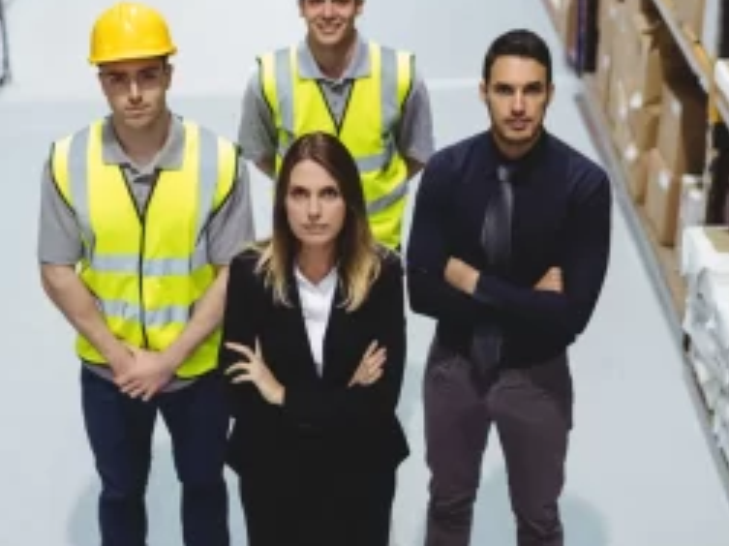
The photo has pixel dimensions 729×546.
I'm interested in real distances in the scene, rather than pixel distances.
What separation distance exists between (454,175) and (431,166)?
0.07 m

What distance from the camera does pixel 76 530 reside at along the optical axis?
4244 mm

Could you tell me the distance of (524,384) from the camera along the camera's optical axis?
3.34 meters

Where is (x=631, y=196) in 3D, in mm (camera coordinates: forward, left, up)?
(5877, -1038, 300)

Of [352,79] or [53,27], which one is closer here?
[352,79]

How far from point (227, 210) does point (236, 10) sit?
4.92m

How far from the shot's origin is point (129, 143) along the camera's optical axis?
3.24 meters

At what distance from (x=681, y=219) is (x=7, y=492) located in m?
2.50

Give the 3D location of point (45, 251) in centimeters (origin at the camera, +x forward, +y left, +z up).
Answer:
(331, 70, 5)

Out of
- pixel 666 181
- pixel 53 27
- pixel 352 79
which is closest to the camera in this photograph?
pixel 352 79

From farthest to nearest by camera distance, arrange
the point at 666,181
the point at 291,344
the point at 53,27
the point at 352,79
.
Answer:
1. the point at 53,27
2. the point at 666,181
3. the point at 352,79
4. the point at 291,344

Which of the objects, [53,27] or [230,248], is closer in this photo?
[230,248]

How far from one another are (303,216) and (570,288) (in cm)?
66

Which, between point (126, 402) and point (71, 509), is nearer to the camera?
point (126, 402)

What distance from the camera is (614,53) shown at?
20.5ft

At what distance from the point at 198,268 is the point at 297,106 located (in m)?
0.73

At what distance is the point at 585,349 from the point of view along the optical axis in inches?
199

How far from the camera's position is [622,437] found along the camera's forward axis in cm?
462

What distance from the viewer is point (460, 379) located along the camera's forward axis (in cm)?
339

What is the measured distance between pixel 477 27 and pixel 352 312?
17.0 ft

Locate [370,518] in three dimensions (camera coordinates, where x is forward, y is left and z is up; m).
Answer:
(3.11, -0.01, -0.50)

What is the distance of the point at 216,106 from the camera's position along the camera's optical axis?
273 inches

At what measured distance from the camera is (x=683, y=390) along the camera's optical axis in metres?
4.85
